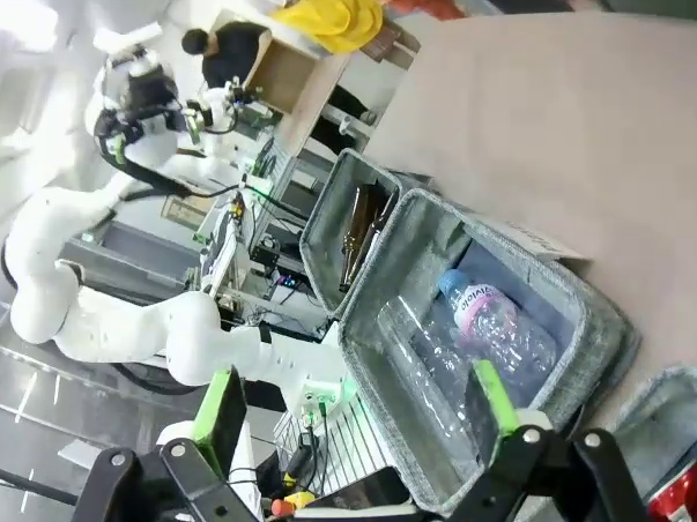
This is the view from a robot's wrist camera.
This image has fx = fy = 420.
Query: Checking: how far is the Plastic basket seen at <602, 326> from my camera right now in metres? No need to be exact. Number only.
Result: 0.26
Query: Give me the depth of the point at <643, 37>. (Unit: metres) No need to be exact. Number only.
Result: 0.34
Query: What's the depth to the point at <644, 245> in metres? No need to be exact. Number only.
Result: 0.30
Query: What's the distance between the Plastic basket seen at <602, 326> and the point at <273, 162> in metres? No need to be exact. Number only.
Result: 2.23
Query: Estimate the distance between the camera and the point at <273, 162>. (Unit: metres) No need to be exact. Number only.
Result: 2.32
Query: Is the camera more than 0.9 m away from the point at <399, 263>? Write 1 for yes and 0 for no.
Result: 0
